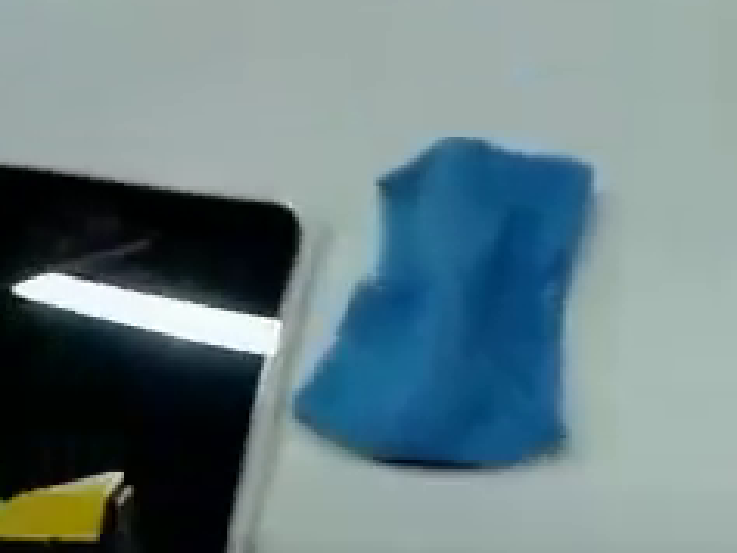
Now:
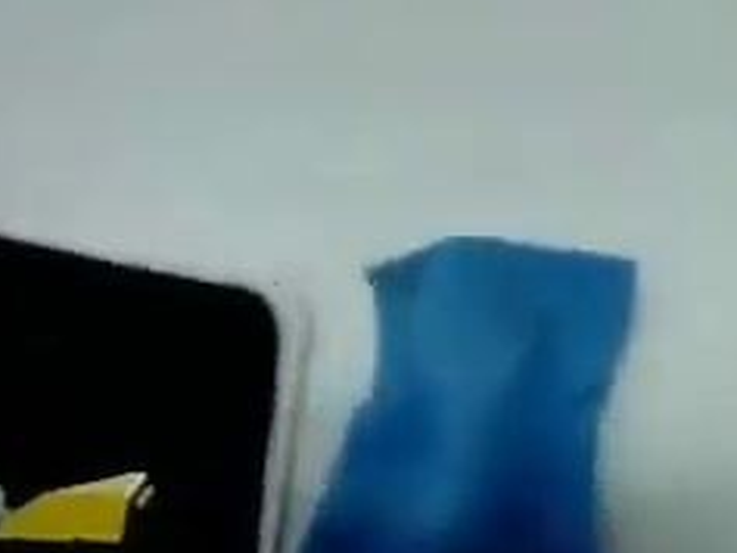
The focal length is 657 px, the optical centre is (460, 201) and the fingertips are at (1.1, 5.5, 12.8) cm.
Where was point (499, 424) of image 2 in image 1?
[478, 292]
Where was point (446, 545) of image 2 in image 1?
[427, 396]
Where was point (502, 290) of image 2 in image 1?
[485, 183]
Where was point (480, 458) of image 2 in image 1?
[461, 321]
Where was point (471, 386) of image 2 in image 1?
[458, 257]
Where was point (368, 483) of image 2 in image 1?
[363, 346]
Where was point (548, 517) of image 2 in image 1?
[519, 375]
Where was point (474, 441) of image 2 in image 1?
[457, 305]
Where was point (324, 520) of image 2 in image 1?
[322, 375]
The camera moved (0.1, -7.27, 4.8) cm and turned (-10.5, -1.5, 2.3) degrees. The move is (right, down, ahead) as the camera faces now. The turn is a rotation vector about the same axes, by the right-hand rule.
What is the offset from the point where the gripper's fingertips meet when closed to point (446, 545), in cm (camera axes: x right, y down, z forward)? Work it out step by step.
Same point in image 1: (427, 396)
Lens distortion: too large to triangulate
Depth ~ 15.2 cm
Right of the camera ~ -0.4 cm
Down from the camera ~ 8.8 cm
From the fingertips = (right, down, depth) - fingertips = (-0.4, 8.8, 15.2) - (1.1, 5.5, 12.8) = (-1.5, 3.3, 2.4) cm
Between the fingers? no
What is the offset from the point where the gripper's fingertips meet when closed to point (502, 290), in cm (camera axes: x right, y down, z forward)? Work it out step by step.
Same point in image 1: (485, 183)
Lens distortion: small
Without the rotation = (485, 183) rotated by (10.5, 1.5, -2.3) degrees = (500, 59)
Shift in y = 59 - 290 = -231 px
Pixels from centre = 59 - 201 = -142 px
Depth = (focal length * move down - pixels from centre * move ahead) / shift = (657 * (-7.27) - (-142) * 4.8) / (-231) = (-4776.39 - (-681.6)) / (-231) = -4094.79 / (-231) = 17.7 cm
Right of the camera = (x - centre x) * depth / focal length = (502 - 460) * 17.7 / 657 = 1.1 cm
Down from the camera = (y - centre y) * depth / focal length = (290 - 201) * 17.7 / 657 = 2.4 cm
From the fingertips = (right, down, depth) - fingertips = (1.1, 2.4, 17.7) - (1.1, 5.5, 12.8) = (0.0, -3.1, 4.9) cm
Between the fingers? no
